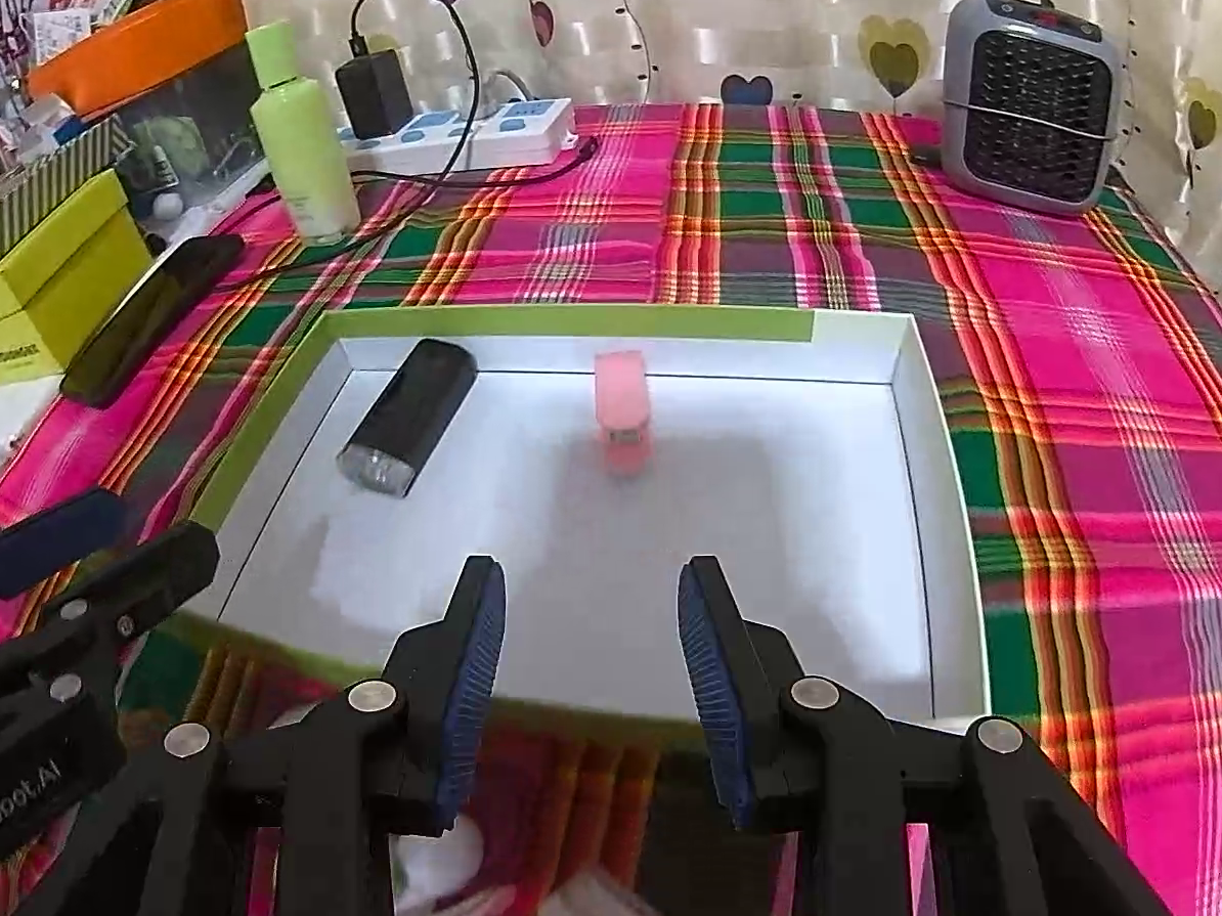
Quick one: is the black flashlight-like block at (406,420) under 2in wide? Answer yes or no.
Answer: yes
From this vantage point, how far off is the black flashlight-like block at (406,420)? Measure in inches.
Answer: 8.9
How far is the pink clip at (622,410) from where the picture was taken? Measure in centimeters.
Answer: 20.7
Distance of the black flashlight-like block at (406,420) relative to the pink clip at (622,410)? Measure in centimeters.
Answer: 8.1
